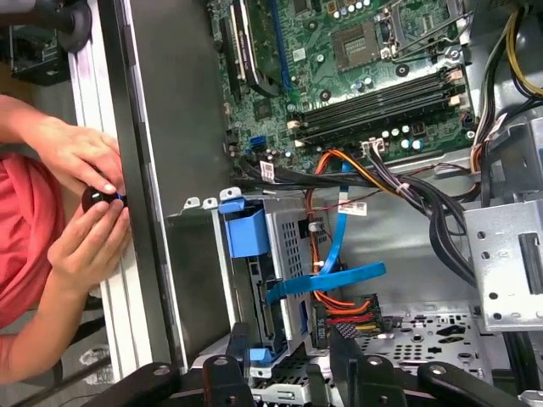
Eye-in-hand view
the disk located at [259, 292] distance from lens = 9.1 inches
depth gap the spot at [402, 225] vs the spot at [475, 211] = 6.7 inches
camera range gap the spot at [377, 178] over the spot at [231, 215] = 1.5 inches
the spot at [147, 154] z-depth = 9.9 inches
